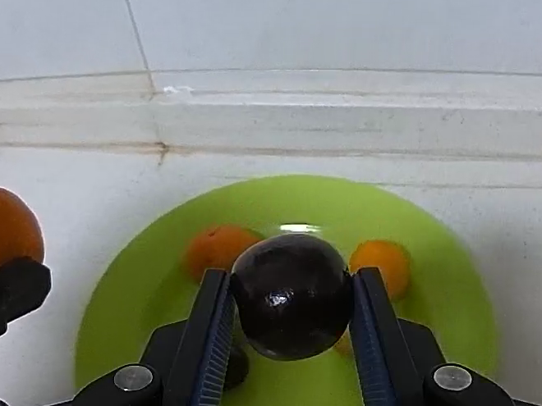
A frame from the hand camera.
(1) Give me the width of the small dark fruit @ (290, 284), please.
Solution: To grasp the small dark fruit @ (290, 284), the gripper must open about 2.6 centimeters.
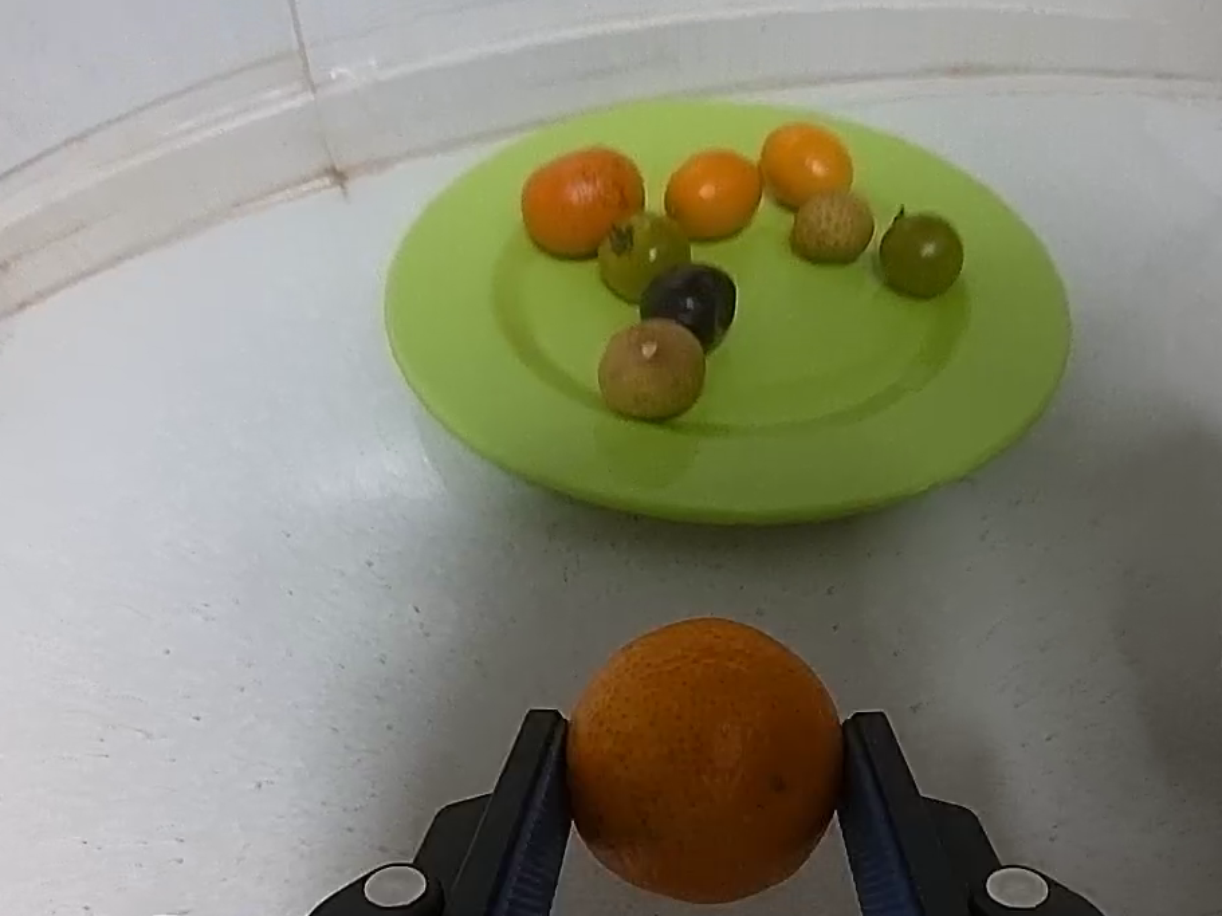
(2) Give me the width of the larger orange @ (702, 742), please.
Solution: To grasp the larger orange @ (702, 742), the gripper must open about 3.6 centimeters.
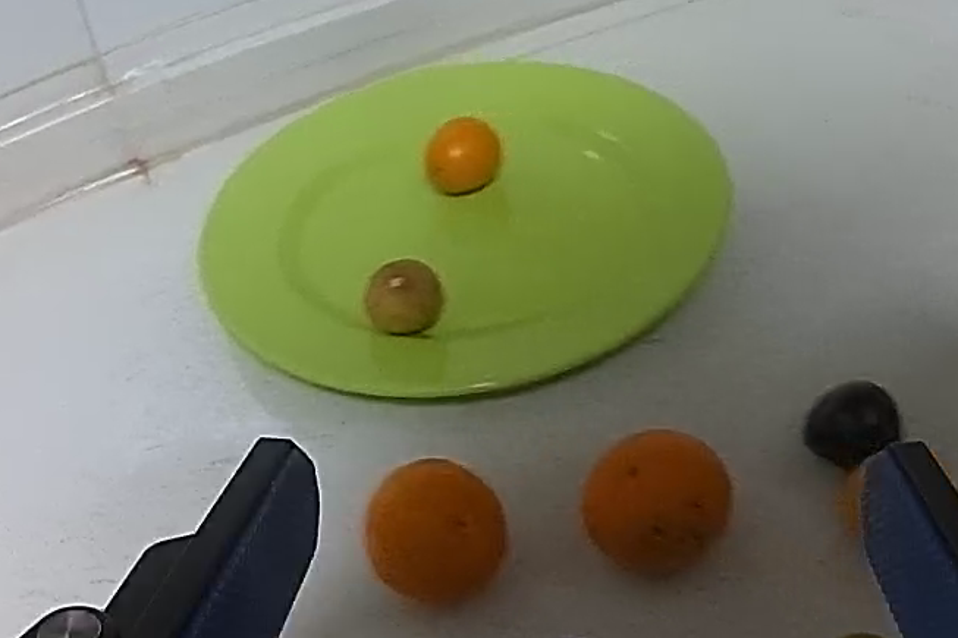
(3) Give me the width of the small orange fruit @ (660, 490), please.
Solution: To grasp the small orange fruit @ (660, 490), the gripper must open about 4.0 centimeters.
